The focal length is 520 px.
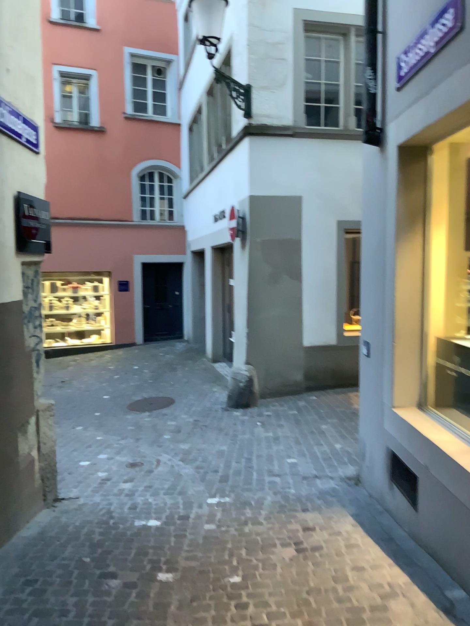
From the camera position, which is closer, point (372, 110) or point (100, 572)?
point (100, 572)

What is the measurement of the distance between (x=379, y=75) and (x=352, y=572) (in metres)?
3.12

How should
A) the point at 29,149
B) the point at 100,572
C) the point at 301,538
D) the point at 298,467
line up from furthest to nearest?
1. the point at 298,467
2. the point at 29,149
3. the point at 301,538
4. the point at 100,572

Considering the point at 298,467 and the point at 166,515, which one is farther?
the point at 298,467

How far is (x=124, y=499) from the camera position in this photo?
4027 millimetres

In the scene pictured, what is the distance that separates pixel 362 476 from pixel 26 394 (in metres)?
2.58

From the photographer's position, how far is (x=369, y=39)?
3.63 m

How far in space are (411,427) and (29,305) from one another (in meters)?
2.75

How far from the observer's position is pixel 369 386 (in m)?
3.94

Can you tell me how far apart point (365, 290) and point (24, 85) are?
9.09 feet

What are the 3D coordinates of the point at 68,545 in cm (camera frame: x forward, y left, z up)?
(312, 99, -143)

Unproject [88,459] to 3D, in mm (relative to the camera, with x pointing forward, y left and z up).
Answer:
(4953, 1378, -1453)

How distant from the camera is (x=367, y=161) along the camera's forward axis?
3.83m

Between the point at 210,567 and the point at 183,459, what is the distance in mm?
2159

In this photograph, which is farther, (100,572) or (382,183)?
(382,183)

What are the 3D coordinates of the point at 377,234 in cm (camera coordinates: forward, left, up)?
(370, -101, 51)

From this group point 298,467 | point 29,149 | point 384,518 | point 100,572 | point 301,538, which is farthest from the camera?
point 298,467

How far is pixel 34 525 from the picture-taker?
343 cm

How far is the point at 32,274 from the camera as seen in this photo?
12.6ft

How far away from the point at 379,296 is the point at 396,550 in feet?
5.27

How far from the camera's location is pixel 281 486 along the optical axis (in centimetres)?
421

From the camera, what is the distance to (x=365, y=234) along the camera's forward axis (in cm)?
394

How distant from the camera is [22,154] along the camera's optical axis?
3.58m
